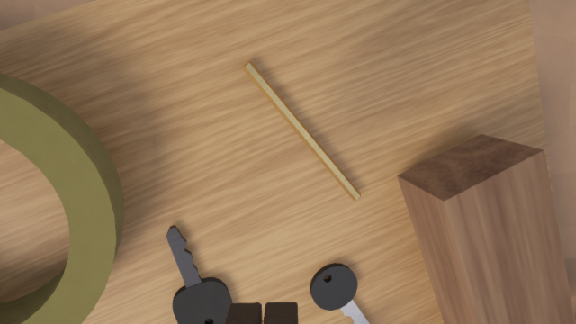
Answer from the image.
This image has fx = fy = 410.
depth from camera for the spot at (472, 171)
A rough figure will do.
approx. 17 centimeters
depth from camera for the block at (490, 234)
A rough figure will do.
approx. 17 centimeters
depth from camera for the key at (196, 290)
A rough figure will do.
approx. 17 centimeters
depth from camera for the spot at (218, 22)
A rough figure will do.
approx. 15 centimeters
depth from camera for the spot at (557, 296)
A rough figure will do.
approx. 18 centimeters
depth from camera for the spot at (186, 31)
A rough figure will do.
approx. 15 centimeters
